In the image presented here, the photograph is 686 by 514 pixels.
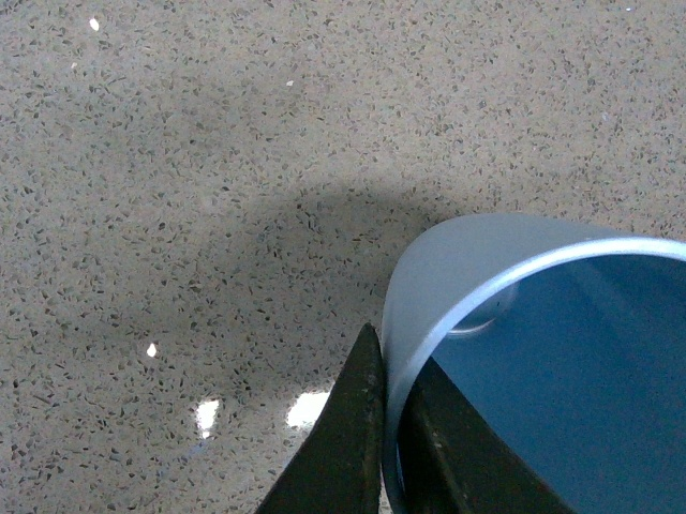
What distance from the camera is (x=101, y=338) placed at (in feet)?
0.541

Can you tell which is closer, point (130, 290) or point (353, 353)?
point (353, 353)

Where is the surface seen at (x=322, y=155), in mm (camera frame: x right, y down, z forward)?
(-9, -47, 186)

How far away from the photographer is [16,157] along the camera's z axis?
16.5 centimetres

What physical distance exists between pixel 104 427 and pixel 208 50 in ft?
0.522

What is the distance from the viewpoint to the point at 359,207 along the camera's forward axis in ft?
0.615

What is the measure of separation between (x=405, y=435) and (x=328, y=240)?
0.117 metres

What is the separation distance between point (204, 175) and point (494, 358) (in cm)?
13.5

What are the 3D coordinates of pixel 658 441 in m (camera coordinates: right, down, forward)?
(0.079, 0.044, 0.106)

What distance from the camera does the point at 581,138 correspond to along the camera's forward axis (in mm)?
209

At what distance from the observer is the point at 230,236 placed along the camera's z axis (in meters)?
0.177

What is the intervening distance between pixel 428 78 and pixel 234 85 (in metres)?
0.088

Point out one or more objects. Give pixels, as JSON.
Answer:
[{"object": "blue cup", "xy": [536, 353]}]

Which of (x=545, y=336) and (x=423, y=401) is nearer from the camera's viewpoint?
(x=423, y=401)

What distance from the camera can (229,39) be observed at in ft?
0.603

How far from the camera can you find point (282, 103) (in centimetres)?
18.5

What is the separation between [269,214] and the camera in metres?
0.180

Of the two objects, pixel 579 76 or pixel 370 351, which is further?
pixel 579 76
